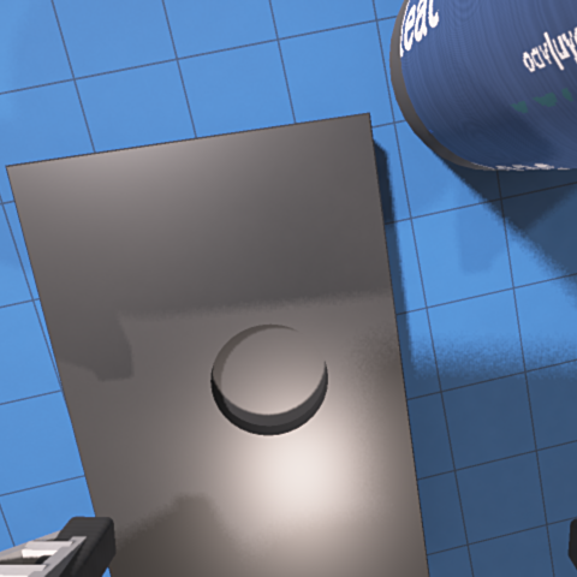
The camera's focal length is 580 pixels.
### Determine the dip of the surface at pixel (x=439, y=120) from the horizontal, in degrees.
90

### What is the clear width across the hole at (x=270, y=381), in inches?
1.3

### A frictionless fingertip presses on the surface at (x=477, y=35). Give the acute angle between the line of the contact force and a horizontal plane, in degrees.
0

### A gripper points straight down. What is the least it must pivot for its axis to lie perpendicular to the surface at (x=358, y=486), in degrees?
0

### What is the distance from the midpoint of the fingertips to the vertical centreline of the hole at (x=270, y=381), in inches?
0.9

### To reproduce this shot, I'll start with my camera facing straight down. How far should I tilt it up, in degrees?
11

